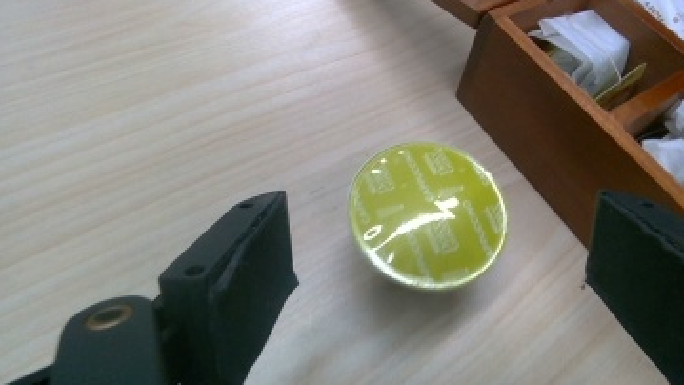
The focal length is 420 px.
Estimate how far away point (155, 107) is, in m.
0.18
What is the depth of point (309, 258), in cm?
15.8
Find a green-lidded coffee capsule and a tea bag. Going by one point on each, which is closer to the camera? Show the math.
Green-lidded coffee capsule: pixel (425, 202), depth ~ 13.3 cm
Tea bag: pixel (589, 54), depth ~ 16.3 cm
Compare the depths: 13.3 < 16.3
Closer to the camera: green-lidded coffee capsule
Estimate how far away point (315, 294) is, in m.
0.15
